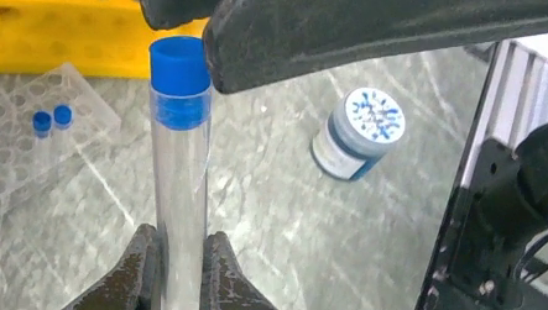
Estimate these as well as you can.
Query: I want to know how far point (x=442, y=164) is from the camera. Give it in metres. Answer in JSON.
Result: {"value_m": 0.593}
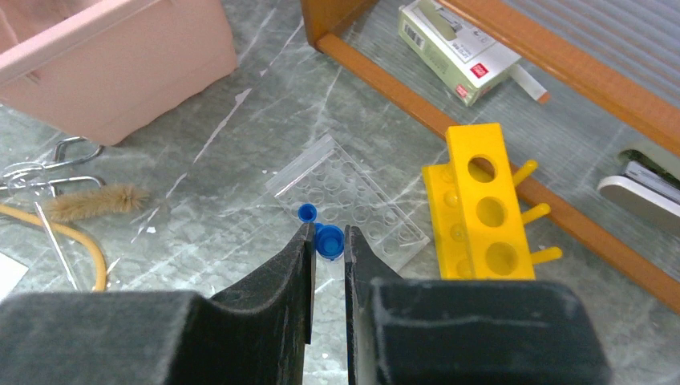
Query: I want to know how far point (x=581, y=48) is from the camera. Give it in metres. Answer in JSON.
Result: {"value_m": 0.202}
